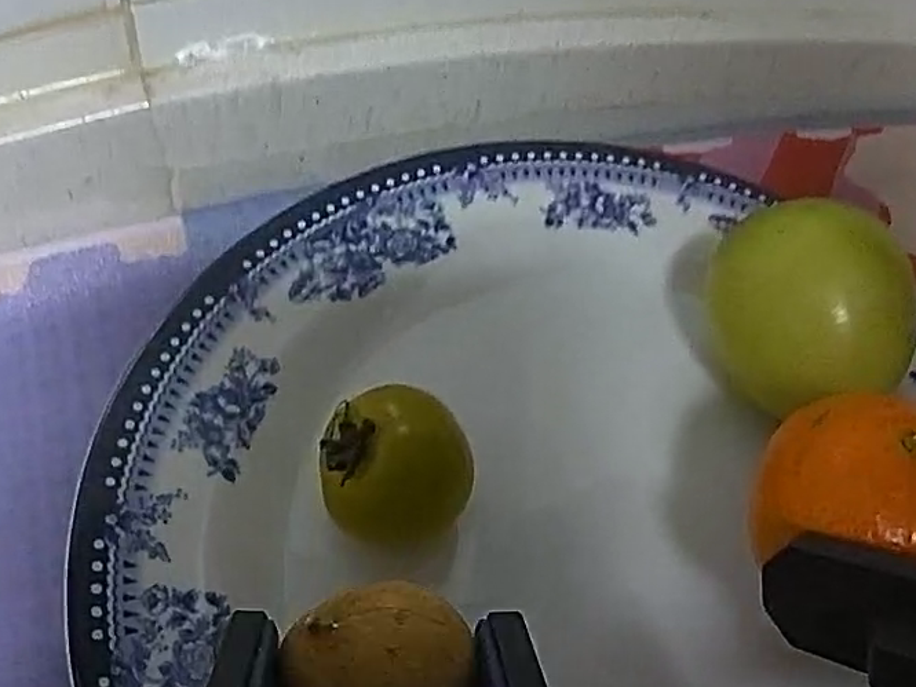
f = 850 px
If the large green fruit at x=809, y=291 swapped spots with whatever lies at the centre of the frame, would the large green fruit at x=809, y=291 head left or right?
Left.
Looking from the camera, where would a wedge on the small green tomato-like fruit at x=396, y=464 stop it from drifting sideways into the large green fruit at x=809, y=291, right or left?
Right.
